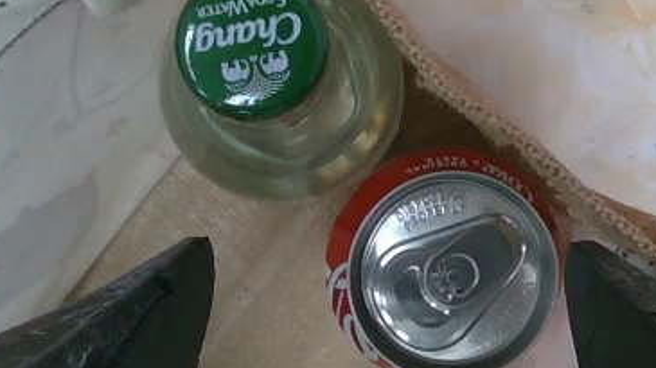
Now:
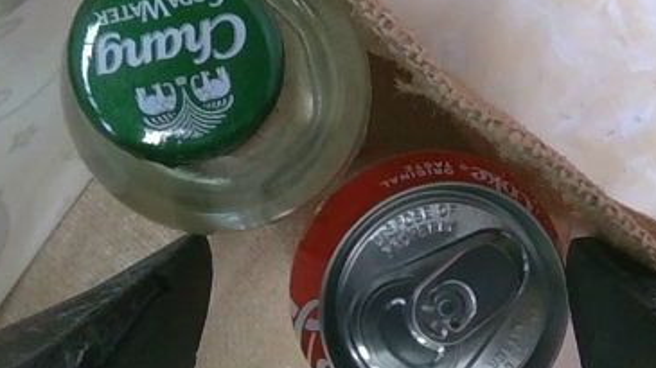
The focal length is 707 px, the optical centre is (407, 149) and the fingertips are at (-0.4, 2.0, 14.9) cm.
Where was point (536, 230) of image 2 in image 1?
[534, 218]
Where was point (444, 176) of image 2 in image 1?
[458, 167]
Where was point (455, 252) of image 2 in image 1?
[463, 230]
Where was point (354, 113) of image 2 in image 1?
[387, 108]
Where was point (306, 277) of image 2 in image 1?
[339, 245]
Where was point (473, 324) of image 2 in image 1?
[475, 291]
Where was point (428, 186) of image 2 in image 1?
[444, 173]
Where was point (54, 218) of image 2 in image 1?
[133, 202]
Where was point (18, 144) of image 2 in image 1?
[113, 131]
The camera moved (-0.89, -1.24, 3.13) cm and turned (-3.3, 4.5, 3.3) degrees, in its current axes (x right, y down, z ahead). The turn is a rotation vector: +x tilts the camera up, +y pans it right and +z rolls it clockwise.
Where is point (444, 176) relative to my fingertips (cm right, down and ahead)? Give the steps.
Match in image 1: (458, 167)
Lens distortion: small
Corrected for the turn = (458, 167) rotated by (3.3, -4.5, -3.3) degrees = (402, 125)
Shift in y = 125 − 176 = -51 px
Pixels from centre = 125 − 149 = -24 px
Depth = (focal length × move down − pixels from centre × move ahead) ÷ shift = (707 × (-1.24) − (-24) × 3.13) ÷ (-51) = (-876.68 − (-75.12)) ÷ (-51) = -801.56 ÷ (-51) = 15.7 cm
Right of the camera = (x − centre x) × depth ÷ focal length = (444 − 407) × 15.7 ÷ 707 = 0.8 cm
Down from the camera = (y − centre y) × depth ÷ focal length = (176 − 149) × 15.7 ÷ 707 = 0.6 cm
Offset = (right, down, depth) − fingertips = (0.8, 0.6, 15.7) − (-0.4, 2.0, 14.9) = (1.2, -1.4, 0.8) cm
Would closing now pinch that exact spot? no
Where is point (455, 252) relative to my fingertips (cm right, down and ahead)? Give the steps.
Match in image 1: (463, 230)
Lens distortion: small
Corrected for the turn = (463, 230) rotated by (3.3, -4.5, -3.3) degrees = (411, 187)
Shift in y = 187 − 252 = -65 px
Pixels from centre = 187 − 149 = 38 px
Depth = (focal length × move down − pixels from centre × move ahead) ÷ shift = (707 × (-1.24) − 38 × 3.13) ÷ (-65) = (-876.68 − 118.94) ÷ (-65) = -995.62 ÷ (-65) = 15.3 cm
Right of the camera = (x − centre x) × depth ÷ focal length = (455 − 407) × 15.3 ÷ 707 = 1.0 cm
Down from the camera = (y − centre y) × depth ÷ focal length = (252 − 149) × 15.3 ÷ 707 = 2.2 cm
Offset = (right, down, depth) − fingertips = (1.0, 2.2, 15.3) − (-0.4, 2.0, 14.9) = (1.4, 0.2, 0.4) cm
Would closing now pinch that exact spot? yes
